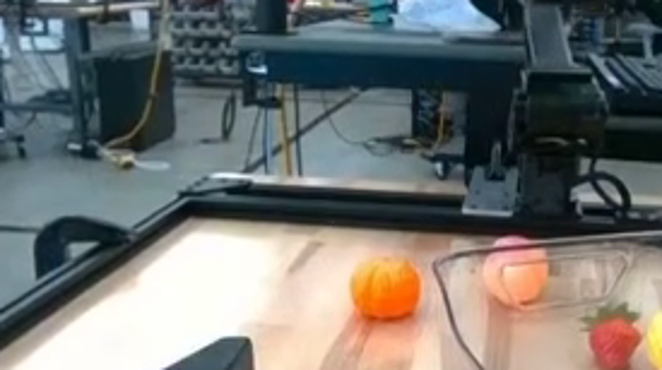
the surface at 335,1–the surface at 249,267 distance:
95.4 centimetres.
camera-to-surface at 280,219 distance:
76.6 centimetres.
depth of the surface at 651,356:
45.9 centimetres.
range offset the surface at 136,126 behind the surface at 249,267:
337.5 centimetres.
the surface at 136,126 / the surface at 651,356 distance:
377.1 centimetres.
